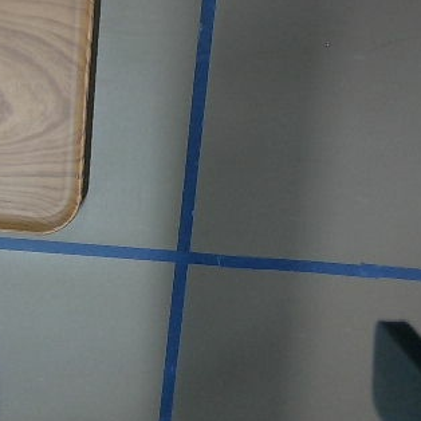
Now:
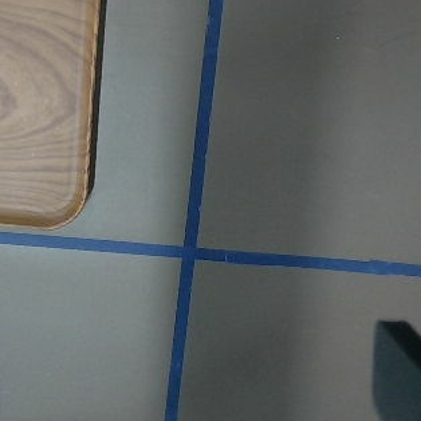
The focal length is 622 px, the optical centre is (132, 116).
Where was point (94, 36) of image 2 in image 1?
[88, 43]
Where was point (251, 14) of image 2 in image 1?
[242, 21]
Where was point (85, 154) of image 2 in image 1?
[79, 160]
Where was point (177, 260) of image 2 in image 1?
[170, 264]
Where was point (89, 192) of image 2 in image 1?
[83, 197]
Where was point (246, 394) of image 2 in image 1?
[239, 398]
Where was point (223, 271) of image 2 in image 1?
[216, 275]
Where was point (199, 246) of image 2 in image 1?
[192, 250]
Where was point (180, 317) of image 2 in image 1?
[174, 320]
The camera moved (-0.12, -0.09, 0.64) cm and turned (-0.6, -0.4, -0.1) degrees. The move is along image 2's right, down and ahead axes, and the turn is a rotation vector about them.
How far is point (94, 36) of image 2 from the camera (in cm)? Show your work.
Same point in image 1: (88, 43)
Lens distortion: small
Without the rotation = (88, 43) rotated by (0.6, 0.4, 0.1) degrees = (92, 36)
Shift in x = 92 - 94 = -2 px, too small to triangulate
Depth by eye: about 44.5 cm
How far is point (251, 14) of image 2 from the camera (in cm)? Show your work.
Same point in image 1: (242, 21)
Lens distortion: small
Without the rotation = (242, 21) rotated by (0.6, 0.4, 0.1) degrees = (247, 14)
Shift in x = 247 - 251 = -4 px, too small to triangulate
Depth by eye: about 43.9 cm
